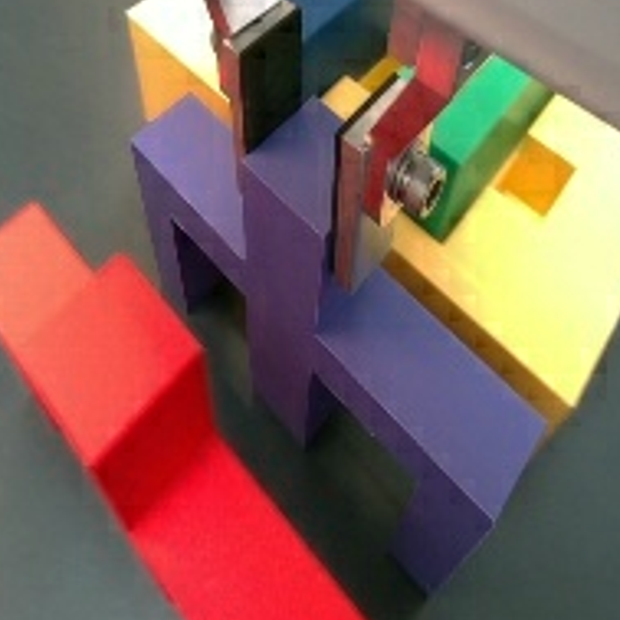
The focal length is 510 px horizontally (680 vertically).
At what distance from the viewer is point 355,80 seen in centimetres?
24.2

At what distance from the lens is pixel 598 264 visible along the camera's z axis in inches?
7.58

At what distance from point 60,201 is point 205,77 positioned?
0.319 feet

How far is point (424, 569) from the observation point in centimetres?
18.1

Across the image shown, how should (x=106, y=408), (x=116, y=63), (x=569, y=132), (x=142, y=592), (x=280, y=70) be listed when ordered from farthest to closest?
(x=116, y=63)
(x=569, y=132)
(x=142, y=592)
(x=280, y=70)
(x=106, y=408)

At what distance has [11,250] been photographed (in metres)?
0.162

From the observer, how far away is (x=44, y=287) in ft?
0.514

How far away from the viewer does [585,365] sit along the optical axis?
0.568ft

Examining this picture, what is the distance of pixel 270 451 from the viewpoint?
0.211 metres

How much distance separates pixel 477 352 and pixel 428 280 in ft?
0.086

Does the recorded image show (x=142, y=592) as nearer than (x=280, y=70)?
No

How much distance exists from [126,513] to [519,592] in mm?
149

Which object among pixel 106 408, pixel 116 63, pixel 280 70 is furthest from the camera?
pixel 116 63

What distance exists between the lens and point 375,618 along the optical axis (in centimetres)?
18.6

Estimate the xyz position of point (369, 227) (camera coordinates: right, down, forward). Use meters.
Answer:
(0.014, -0.015, 0.128)

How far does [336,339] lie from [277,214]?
35 millimetres

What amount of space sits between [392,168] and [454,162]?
71mm

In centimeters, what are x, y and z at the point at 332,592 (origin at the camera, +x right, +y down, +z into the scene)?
(0.6, 5.2, 12.4)

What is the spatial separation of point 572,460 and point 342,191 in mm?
157

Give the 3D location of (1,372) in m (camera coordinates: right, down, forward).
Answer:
(-0.136, 0.021, 0.216)

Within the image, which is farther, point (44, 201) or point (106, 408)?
point (44, 201)

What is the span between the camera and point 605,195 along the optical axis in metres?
0.208

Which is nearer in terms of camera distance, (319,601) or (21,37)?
(319,601)
